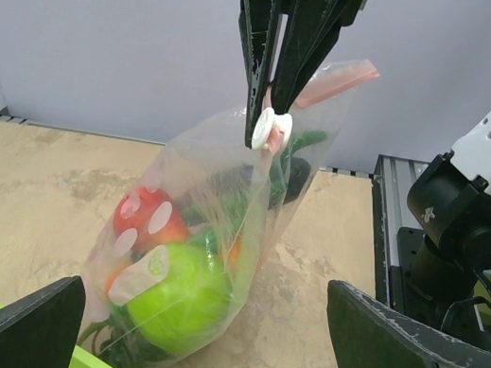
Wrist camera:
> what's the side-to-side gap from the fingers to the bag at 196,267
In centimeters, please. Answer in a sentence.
The side-to-side move that centers the gripper on the bag at 196,267 is 1.1 centimeters left.
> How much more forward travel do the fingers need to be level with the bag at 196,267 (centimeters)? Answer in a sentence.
Counting only the direction the gripper points, the bag at 196,267 is ahead of the jaw tips by 7.4 centimeters.
